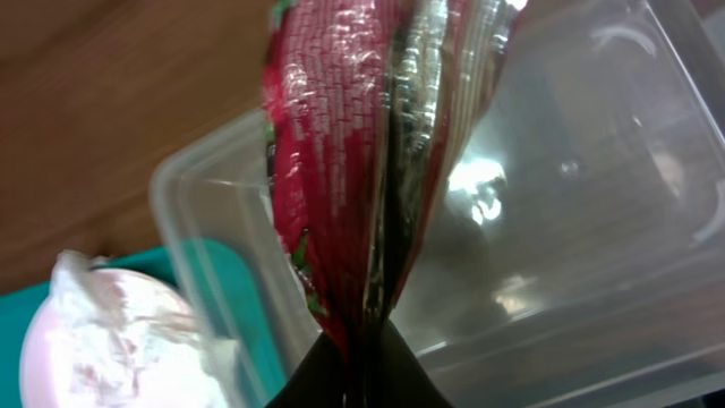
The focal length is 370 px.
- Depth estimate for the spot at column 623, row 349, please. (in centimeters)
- Approximately 24.1 cm.
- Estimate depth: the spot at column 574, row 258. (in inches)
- Somewhere near 9.6 in.
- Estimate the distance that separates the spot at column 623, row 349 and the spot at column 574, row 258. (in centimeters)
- About 6.8 cm.
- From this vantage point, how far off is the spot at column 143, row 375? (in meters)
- I'd estimate 0.302 m.
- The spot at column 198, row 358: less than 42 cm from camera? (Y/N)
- Y
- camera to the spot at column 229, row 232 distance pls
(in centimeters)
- About 27.7 cm.
